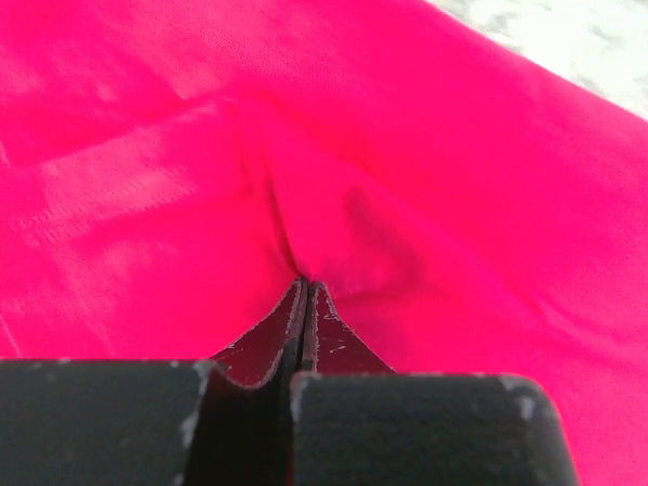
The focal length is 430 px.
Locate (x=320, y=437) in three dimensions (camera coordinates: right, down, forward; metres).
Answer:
(0.000, 0.014, 0.030)

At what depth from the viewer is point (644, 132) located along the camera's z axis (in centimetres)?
18.5

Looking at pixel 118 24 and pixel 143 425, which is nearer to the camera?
pixel 143 425

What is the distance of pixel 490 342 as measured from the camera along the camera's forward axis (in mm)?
196

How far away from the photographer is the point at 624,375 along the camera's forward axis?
22.5 cm

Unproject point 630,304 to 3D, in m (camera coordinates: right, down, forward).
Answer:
(0.152, 0.030, 0.207)

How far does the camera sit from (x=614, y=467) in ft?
0.806

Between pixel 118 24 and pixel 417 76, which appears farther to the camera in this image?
pixel 417 76

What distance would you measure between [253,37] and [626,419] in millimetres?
275

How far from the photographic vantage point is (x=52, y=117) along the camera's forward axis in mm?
134

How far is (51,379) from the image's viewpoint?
3.3 centimetres

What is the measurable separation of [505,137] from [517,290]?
68mm

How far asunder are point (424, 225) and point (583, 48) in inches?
3.90

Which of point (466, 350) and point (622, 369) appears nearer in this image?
point (466, 350)

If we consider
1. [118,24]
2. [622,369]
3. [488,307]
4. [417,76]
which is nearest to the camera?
[118,24]

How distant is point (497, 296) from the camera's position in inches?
7.11

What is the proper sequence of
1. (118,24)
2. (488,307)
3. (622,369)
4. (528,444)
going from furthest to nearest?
(622,369) > (488,307) > (118,24) > (528,444)

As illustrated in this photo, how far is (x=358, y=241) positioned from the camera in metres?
0.163

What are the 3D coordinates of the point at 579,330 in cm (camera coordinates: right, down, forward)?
(12.3, 4.2, 20.3)

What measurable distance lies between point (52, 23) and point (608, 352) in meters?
0.273

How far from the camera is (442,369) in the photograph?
19.6 centimetres

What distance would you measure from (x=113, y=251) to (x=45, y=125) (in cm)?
4.5

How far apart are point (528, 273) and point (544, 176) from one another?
0.044 metres
